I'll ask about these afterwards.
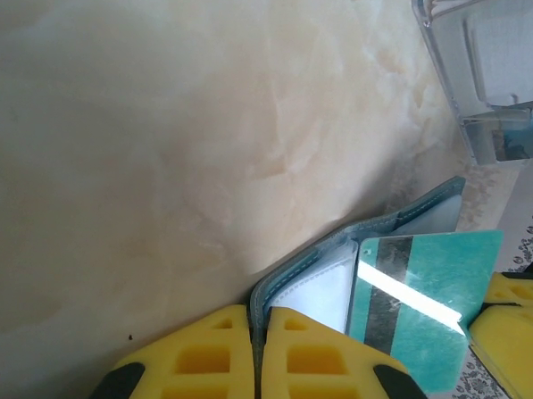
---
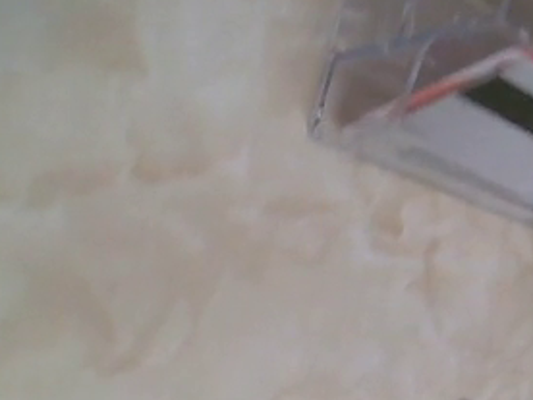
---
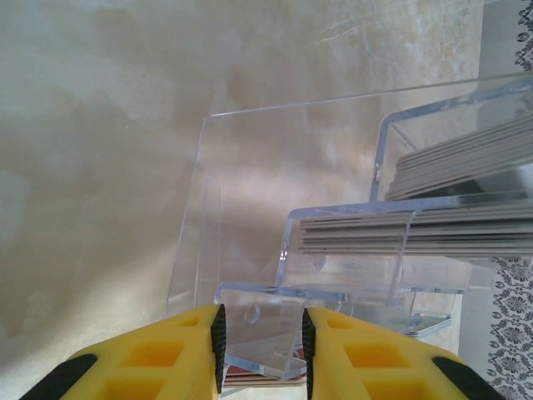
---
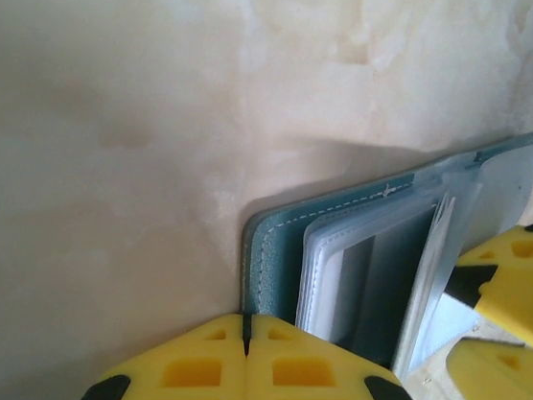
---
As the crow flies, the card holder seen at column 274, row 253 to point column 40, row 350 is 5 centimetres.
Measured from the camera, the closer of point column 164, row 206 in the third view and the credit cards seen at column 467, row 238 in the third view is the credit cards seen at column 467, row 238 in the third view.
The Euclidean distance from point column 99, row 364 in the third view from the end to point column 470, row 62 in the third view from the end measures 11 centimetres.
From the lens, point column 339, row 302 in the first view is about 13 centimetres away.
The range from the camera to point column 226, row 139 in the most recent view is 7 centimetres.
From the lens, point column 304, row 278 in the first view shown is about 11 centimetres away.
